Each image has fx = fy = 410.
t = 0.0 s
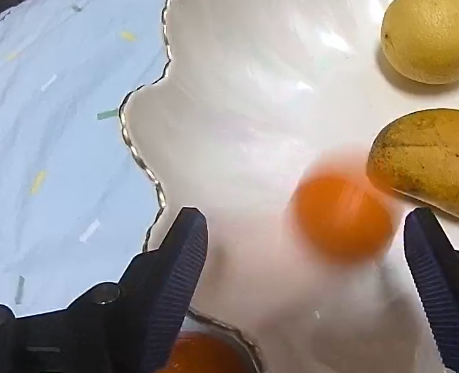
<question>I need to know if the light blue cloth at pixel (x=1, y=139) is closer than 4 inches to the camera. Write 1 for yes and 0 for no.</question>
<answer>0</answer>
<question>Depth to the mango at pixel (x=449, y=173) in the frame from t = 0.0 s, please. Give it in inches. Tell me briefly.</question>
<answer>Depth: 6.0 inches.</answer>
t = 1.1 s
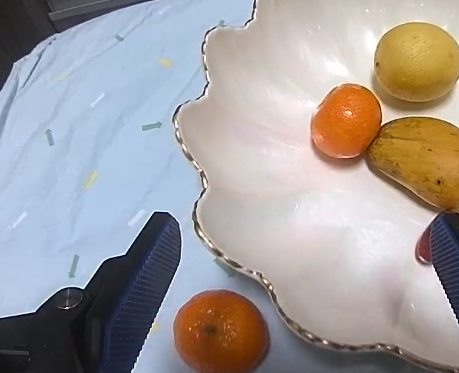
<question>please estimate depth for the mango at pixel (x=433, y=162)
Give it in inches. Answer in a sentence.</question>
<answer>It's 7.9 inches away.</answer>
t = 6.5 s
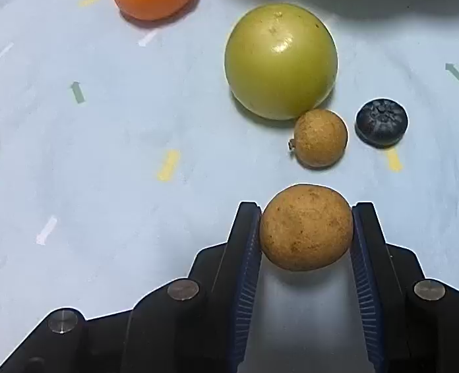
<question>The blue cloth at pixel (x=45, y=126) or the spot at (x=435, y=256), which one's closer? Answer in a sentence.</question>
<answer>The spot at (x=435, y=256) is nearer the lens.</answer>
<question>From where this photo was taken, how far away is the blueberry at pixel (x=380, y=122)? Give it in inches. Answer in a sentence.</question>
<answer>The depth is 6.2 inches.</answer>
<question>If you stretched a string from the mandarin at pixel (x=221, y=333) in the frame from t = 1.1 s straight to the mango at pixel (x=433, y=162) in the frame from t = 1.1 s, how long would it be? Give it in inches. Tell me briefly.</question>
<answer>Around 5.6 inches.</answer>
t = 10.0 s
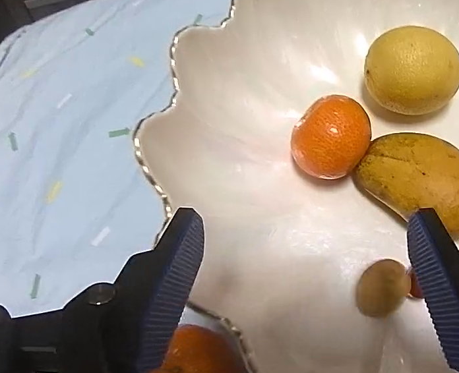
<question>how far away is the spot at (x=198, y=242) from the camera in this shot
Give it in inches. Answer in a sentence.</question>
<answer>The spot at (x=198, y=242) sits about 4.8 inches away.</answer>
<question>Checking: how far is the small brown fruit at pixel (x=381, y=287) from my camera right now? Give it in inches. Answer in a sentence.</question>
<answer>It's roughly 6.9 inches from the lens.</answer>
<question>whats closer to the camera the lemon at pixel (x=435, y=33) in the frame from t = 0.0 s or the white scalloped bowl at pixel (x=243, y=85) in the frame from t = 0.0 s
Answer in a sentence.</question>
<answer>The lemon is closest.</answer>
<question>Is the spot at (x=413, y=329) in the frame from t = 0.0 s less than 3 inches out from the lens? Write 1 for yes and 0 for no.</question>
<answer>0</answer>
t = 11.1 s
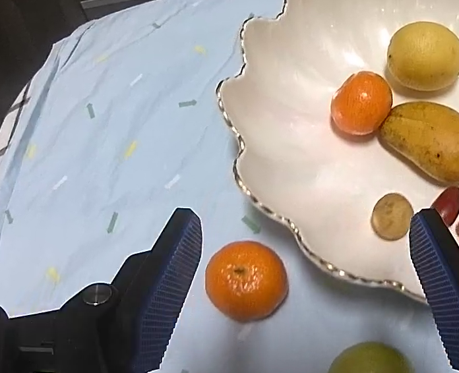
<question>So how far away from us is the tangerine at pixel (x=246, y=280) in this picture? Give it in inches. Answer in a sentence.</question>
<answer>It's about 8.7 inches away.</answer>
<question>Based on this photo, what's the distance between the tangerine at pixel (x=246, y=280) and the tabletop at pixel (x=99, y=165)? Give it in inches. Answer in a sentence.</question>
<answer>I'd say 6.2 inches.</answer>
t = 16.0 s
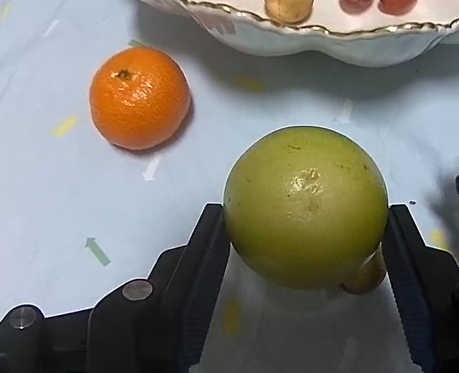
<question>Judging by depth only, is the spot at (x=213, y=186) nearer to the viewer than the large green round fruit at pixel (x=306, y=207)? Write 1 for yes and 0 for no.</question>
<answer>0</answer>
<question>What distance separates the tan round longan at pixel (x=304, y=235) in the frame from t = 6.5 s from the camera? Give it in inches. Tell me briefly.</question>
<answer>Close to 4.2 inches.</answer>
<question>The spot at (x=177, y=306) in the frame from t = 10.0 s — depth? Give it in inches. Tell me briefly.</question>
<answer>Looks like 4.0 inches.</answer>
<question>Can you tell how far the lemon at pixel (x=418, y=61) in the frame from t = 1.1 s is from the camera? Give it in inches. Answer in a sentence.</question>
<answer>The depth is 8.7 inches.</answer>
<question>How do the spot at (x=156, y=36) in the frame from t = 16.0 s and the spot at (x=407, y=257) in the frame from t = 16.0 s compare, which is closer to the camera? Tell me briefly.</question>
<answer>the spot at (x=407, y=257) in the frame from t = 16.0 s</answer>
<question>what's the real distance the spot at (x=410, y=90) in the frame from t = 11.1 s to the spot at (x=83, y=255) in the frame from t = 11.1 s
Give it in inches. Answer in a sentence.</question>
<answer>I get 11.0 inches.</answer>
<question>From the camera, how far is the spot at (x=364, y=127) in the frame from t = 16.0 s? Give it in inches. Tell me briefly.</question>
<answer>Close to 7.3 inches.</answer>
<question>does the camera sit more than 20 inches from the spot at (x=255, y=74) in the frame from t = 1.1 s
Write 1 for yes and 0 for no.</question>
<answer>0</answer>
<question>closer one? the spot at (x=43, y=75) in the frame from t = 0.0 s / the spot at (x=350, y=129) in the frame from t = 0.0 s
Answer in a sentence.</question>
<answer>Pretty sure it's the spot at (x=350, y=129) in the frame from t = 0.0 s.</answer>
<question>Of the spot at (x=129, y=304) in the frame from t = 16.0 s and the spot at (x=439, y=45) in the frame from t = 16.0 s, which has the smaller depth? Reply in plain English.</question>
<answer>Closer: the spot at (x=129, y=304) in the frame from t = 16.0 s</answer>
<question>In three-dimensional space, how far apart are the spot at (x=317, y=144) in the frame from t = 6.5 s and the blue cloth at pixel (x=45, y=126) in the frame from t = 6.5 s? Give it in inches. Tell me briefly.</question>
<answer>~5.3 inches</answer>
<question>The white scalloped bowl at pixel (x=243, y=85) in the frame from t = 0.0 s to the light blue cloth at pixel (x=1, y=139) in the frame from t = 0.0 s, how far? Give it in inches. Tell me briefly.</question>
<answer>Looks like 6.7 inches.</answer>
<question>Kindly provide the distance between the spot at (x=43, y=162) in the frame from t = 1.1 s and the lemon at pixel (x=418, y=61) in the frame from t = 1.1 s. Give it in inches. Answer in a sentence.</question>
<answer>It comes to 11.0 inches.</answer>
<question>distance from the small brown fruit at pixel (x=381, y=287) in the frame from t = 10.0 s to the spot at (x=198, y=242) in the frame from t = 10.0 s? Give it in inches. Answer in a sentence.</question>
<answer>It comes to 3.9 inches.</answer>
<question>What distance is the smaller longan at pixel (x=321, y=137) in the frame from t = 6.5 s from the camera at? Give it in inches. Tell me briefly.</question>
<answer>Estimated at 6.0 inches.</answer>
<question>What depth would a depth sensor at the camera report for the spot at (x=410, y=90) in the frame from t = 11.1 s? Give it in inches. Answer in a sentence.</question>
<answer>It's about 11.5 inches away.</answer>
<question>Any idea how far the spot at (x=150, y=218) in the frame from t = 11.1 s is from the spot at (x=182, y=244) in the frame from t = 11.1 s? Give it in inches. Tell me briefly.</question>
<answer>Looks like 7.1 inches.</answer>
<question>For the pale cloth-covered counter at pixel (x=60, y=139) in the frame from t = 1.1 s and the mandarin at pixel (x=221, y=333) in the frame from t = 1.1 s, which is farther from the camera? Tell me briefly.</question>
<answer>the pale cloth-covered counter</answer>
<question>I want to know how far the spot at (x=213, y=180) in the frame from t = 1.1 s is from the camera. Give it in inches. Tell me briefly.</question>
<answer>Around 8.2 inches.</answer>
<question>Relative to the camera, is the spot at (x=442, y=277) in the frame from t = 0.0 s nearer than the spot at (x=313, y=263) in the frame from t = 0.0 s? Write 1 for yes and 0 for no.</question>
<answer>1</answer>
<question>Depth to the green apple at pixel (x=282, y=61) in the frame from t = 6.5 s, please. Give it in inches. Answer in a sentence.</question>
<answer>It's roughly 5.8 inches from the lens.</answer>
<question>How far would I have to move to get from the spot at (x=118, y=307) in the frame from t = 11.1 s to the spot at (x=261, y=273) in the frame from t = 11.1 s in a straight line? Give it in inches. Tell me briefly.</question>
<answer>Looks like 5.8 inches.</answer>
